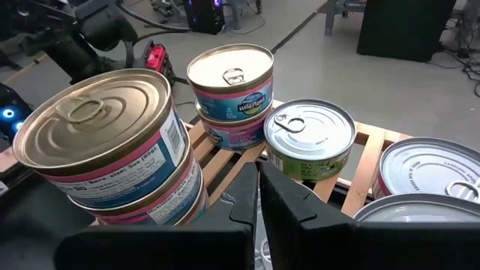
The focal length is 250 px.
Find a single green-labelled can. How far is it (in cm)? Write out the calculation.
Location: (314, 142)
Edges: (265, 119), (346, 161)
Apparent size = √((346 − 265)² + (161 − 119)²) = 91 px
Real size ≈ 8.6 cm
Depth = focal length × real size / apparent size = 250 × 8.6 / 91 = 23.6 cm
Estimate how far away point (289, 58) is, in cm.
266.8
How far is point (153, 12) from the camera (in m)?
4.10
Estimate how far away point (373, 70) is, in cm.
227.7
